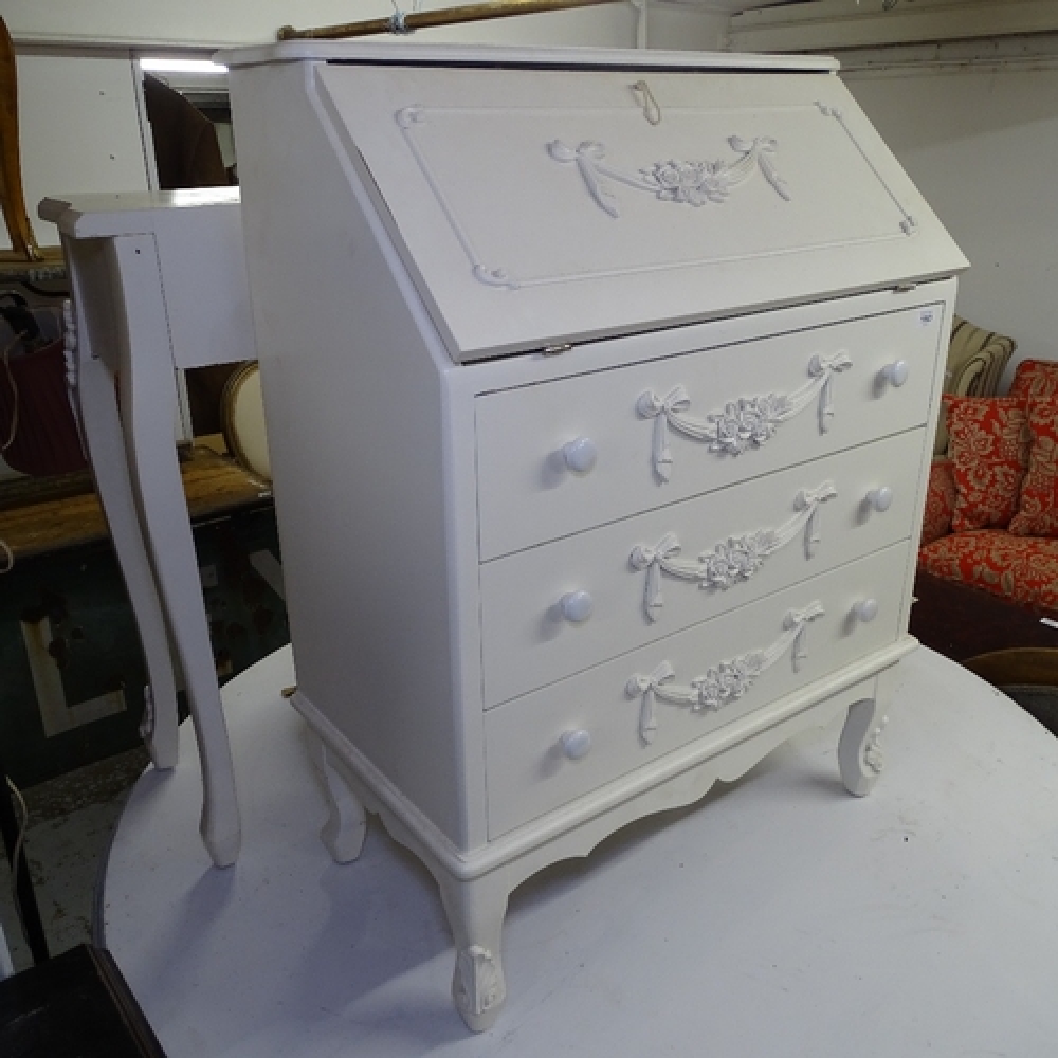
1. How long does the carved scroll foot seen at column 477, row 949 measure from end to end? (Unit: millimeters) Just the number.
188
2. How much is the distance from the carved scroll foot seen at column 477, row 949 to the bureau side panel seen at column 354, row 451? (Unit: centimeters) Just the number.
64
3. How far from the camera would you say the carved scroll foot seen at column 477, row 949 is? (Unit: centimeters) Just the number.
191
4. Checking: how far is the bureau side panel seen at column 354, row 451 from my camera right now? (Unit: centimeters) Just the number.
186
